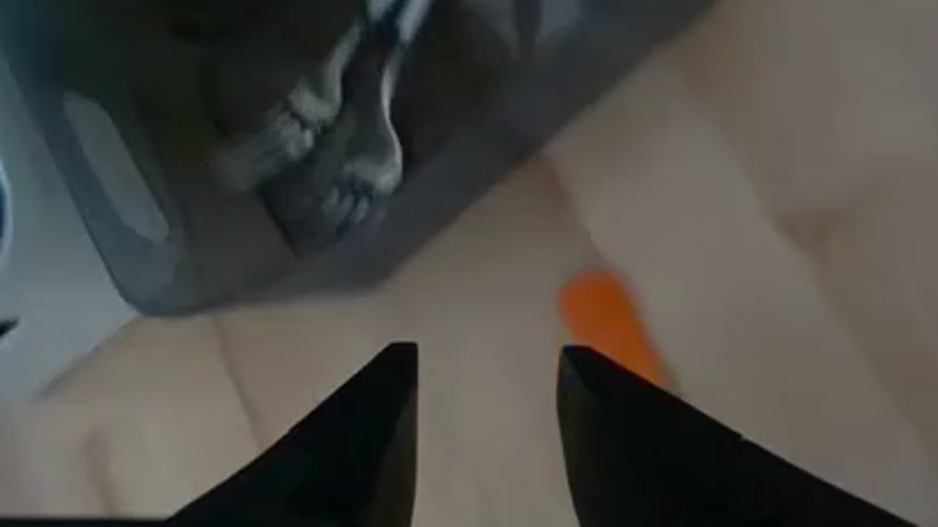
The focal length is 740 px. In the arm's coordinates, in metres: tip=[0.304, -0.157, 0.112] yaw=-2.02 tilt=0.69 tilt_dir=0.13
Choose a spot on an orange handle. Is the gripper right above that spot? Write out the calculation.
Orange handle: at (614, 328)
Spot straight below the gripper: (633, 400)
Error right in the image ≈ -0.004 m
Error up in the image ≈ 0.020 m
Image right, in the arm's axes = (cos(yaw), sin(yaw)) = (cos(-2.02), sin(-2.02)) = (-0.434, -0.901)
Image up, in the arm's axes = (-sin(yaw), cos(yaw)) = (0.901, -0.434)
Move = error right * image right + error up * image up = -0.004 * (-0.434, -0.901) + 0.020 * (0.901, -0.434) = (0.020, -0.005) m
New position = tip + move = (0.304, -0.157) + (0.020, -0.005) = (0.324, -0.162) m
Distance to move = sqrt(0.020^2 + (-0.005)^2) = 0.021 m
Lined up (within 0.02 m)? 0.021 >= 0.02, so no
